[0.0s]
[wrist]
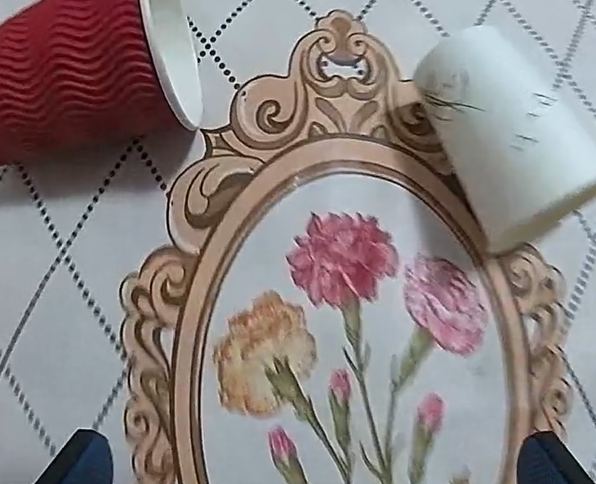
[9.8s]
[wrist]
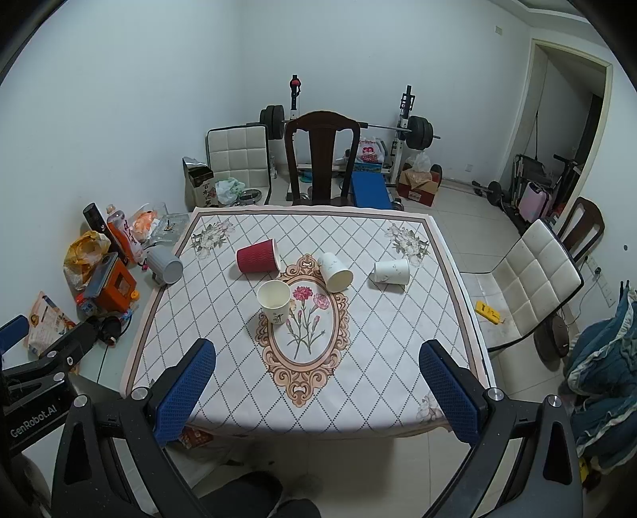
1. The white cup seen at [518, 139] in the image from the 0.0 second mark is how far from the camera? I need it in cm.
about 17.9 cm
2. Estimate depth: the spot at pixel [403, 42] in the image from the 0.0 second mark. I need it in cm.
about 25.1 cm
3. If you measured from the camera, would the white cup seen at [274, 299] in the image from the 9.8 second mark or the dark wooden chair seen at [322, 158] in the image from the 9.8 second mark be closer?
the white cup
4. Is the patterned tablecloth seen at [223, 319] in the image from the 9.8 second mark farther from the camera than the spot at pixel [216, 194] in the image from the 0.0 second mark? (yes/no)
yes
